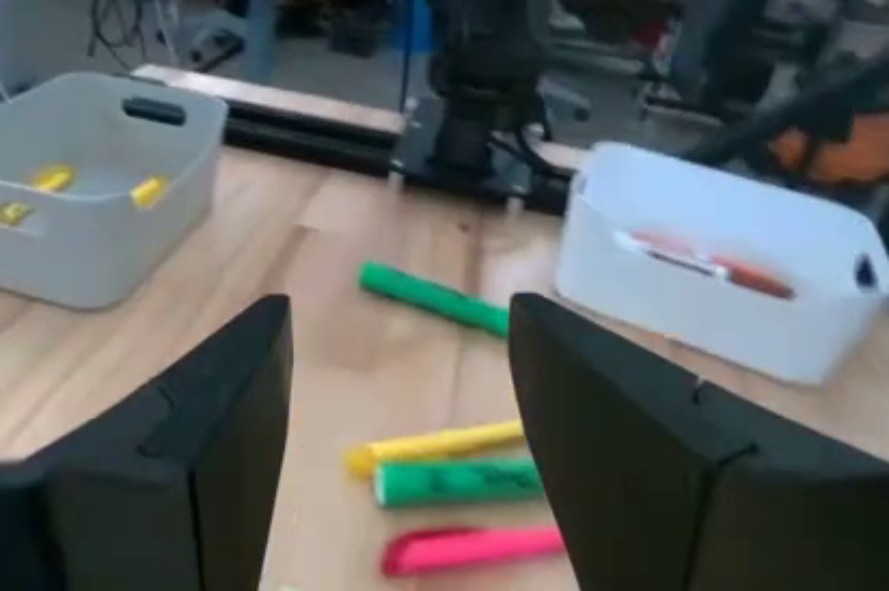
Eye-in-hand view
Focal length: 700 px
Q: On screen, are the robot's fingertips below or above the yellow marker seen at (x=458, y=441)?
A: above
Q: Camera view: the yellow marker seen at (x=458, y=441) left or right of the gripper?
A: right
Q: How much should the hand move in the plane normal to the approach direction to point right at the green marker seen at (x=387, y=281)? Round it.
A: right 0.02 m and down 0.15 m
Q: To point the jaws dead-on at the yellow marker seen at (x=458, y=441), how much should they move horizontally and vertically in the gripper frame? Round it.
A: right 0.05 m and down 0.18 m
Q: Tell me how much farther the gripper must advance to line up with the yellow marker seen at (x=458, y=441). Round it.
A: 0.20 m
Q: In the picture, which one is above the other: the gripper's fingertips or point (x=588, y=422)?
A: the gripper's fingertips
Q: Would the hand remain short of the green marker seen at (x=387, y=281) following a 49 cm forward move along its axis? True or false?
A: false
